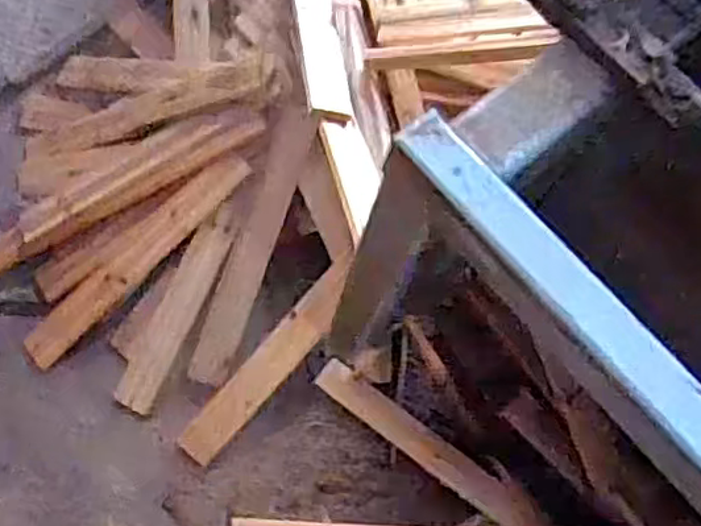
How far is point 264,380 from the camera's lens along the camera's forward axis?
1280 millimetres

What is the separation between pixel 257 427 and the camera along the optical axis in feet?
4.187

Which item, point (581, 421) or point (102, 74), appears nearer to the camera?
point (581, 421)

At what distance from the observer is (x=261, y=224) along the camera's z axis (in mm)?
1278

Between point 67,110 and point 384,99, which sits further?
point 67,110

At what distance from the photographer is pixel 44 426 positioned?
4.073 ft

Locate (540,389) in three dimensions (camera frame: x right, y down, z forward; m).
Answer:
(0.283, 0.190, 1.231)

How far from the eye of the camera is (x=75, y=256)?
1281 millimetres

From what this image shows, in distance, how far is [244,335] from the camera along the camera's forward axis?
1.288m

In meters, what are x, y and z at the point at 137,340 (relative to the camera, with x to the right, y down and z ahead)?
(-0.352, 0.129, 1.272)

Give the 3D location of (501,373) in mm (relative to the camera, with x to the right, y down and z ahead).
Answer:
(231, 172, 1264)

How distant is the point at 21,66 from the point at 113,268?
0.465 metres

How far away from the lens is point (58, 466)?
1.226 metres

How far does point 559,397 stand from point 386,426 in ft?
0.889

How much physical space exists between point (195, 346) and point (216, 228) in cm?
19.7

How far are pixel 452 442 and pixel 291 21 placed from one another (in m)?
0.727

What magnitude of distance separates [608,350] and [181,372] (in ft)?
2.798

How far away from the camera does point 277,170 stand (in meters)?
1.261

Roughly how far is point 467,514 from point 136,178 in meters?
0.756

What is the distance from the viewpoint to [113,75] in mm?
1357
